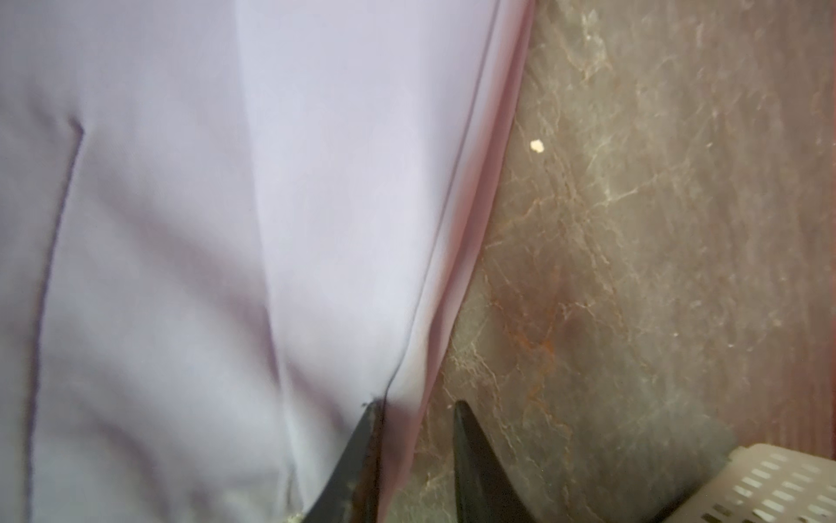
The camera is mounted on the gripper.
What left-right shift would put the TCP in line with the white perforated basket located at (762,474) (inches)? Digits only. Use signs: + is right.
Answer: +9
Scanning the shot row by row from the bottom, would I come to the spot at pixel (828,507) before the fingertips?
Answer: yes
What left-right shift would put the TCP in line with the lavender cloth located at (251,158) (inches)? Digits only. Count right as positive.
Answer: -2
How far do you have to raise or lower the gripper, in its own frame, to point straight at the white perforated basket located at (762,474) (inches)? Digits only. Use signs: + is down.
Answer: +5
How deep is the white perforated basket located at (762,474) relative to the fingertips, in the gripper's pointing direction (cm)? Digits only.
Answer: 5
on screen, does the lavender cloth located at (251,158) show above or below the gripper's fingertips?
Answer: above
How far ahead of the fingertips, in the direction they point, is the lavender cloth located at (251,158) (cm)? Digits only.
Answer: 3
